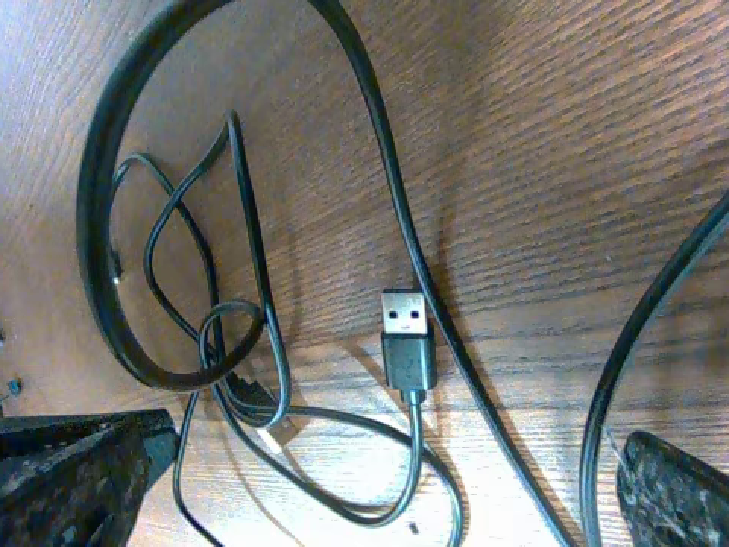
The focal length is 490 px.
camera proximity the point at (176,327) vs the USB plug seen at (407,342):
the USB plug seen at (407,342)
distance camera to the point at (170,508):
0.34 meters
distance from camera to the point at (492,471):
0.14 meters
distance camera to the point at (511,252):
0.12 meters
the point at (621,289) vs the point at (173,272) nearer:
the point at (621,289)
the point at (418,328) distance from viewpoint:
0.14 meters
